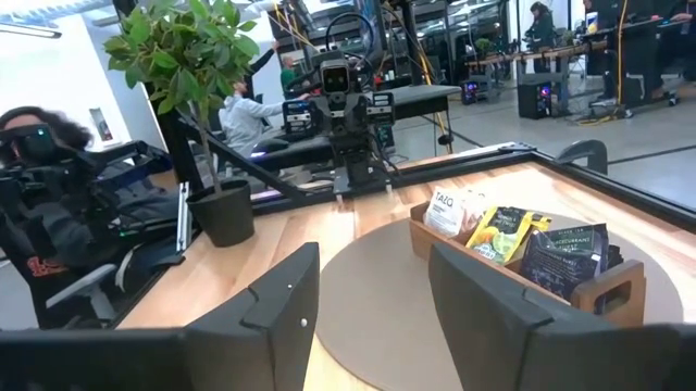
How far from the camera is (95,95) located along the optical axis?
424.5 cm

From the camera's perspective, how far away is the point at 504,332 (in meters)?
0.067

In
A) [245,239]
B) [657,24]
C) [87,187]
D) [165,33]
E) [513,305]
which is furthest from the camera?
[657,24]

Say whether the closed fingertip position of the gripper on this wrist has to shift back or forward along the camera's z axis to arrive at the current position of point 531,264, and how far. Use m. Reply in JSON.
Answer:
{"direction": "forward", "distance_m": 0.216}

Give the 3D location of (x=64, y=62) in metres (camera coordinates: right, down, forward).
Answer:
(-3.303, -1.598, 4.106)

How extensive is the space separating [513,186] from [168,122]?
679 mm

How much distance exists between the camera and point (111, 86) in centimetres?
420.8

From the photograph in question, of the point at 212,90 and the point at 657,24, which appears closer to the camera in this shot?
the point at 212,90

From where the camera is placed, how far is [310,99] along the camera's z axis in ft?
1.844

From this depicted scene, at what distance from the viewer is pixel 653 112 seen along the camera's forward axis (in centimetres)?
393.5

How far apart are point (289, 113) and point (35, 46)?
196.06 inches

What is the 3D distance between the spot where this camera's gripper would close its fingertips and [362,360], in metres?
0.254

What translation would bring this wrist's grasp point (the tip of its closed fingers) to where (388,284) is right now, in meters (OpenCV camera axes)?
(0.042, 0.086, 0.322)

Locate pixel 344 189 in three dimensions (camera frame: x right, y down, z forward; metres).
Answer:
(-0.004, -0.019, 0.755)

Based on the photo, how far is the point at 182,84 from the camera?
1.767 ft

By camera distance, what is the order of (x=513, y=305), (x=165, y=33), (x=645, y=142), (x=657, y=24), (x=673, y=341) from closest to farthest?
(x=673, y=341), (x=513, y=305), (x=165, y=33), (x=645, y=142), (x=657, y=24)

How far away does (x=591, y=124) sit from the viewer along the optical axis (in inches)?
157.75

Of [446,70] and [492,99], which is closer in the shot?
[446,70]

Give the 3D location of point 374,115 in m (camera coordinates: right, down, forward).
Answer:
(0.048, -0.137, 0.587)

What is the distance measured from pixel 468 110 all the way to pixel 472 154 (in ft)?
17.366

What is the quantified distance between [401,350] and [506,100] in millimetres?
6144

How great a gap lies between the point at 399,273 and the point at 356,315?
0.090m

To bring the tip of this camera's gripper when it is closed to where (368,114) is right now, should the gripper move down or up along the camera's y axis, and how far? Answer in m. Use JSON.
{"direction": "up", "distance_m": 0.157}

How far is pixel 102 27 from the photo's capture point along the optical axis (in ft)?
14.309

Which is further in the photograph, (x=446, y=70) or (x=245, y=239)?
(x=446, y=70)

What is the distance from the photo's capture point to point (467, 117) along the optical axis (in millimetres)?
5355

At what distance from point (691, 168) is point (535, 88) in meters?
2.470
